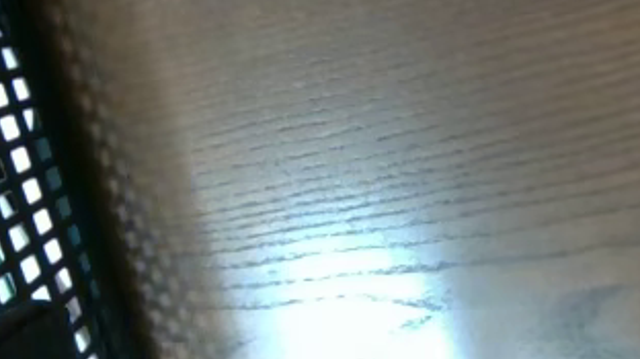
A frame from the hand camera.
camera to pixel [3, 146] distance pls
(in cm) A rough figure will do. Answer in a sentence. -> Pixel [3, 146] sits 25 centimeters from the camera.
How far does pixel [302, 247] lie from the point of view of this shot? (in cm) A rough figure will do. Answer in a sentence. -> The range from the camera to pixel [302, 247] is 29 centimeters.
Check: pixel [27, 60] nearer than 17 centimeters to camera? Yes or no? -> no
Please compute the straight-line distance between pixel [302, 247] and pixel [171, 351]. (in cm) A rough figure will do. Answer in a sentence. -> The Euclidean distance from pixel [302, 247] to pixel [171, 351] measures 8 centimeters.
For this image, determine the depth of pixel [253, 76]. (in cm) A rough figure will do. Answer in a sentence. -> Pixel [253, 76] is at a depth of 27 centimeters.
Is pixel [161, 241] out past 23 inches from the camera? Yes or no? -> no
